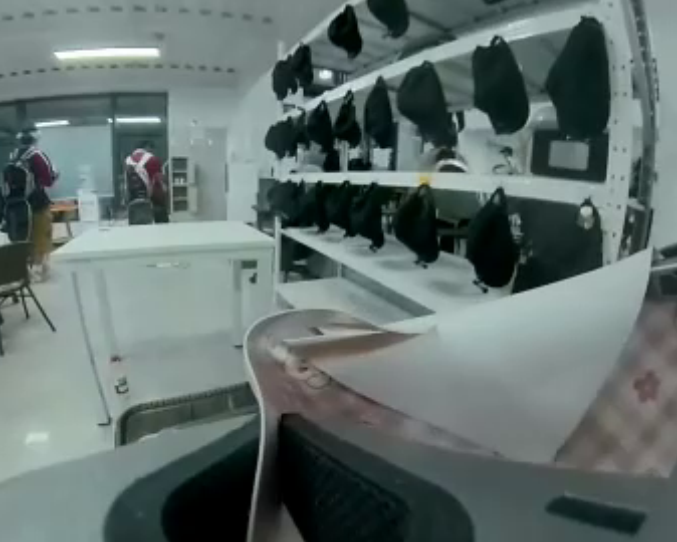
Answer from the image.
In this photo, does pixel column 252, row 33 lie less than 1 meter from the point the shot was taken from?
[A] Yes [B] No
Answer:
[B]
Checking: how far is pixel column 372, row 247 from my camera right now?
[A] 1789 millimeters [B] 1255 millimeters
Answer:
[B]
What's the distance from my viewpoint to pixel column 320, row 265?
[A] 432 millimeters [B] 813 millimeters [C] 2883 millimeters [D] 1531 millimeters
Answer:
[C]
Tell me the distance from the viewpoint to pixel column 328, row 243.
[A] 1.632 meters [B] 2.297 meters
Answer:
[A]
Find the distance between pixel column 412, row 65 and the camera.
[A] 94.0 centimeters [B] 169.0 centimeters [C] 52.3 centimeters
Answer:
[A]
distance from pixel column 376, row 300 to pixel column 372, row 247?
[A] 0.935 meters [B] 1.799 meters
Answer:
[A]
